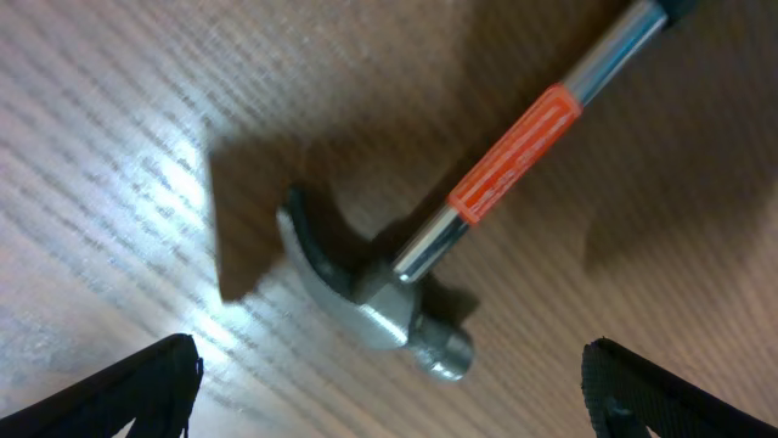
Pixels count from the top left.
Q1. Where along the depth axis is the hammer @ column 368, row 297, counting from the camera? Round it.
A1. Depth: 10 cm.

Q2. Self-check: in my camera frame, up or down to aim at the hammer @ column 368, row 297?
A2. Up from the camera's view.

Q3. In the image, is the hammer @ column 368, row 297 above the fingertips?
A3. Yes.

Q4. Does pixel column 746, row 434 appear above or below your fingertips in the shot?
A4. In the shot, pixel column 746, row 434 is below the fingertips.

